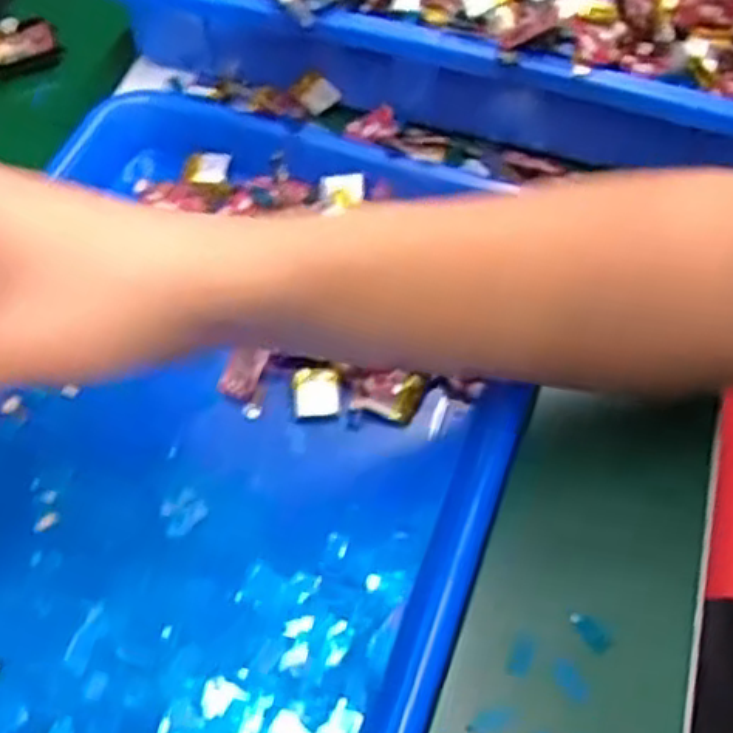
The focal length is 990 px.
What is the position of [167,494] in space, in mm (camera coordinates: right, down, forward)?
(-82, 53, 408)

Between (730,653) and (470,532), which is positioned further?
(730,653)

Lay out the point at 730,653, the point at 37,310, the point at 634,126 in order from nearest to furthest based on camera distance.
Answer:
the point at 37,310 → the point at 634,126 → the point at 730,653

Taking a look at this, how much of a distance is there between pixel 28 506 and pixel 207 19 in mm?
266

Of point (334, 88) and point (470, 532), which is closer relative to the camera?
point (470, 532)

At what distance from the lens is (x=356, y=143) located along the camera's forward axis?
1.589 ft

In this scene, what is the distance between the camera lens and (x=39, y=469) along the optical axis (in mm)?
408

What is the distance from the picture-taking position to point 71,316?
11.39 inches

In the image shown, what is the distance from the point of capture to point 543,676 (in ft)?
1.22

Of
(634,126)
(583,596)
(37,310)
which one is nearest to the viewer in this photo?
(37,310)

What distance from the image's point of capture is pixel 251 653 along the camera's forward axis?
0.37m

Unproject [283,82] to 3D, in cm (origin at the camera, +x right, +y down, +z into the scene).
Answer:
(-4.5, -15.3, 54.4)

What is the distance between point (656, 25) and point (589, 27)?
0.118ft

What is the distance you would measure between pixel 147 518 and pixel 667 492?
21.4 cm

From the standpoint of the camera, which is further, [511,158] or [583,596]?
[511,158]

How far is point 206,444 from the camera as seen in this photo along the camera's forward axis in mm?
418

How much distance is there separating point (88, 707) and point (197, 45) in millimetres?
345

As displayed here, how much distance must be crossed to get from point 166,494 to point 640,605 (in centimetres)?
19.5

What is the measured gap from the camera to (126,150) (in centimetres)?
51.7

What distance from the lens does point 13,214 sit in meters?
0.29

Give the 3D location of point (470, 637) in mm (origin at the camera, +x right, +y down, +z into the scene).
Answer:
(40, 105, 379)

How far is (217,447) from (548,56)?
0.776 ft

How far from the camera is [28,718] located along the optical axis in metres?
0.35
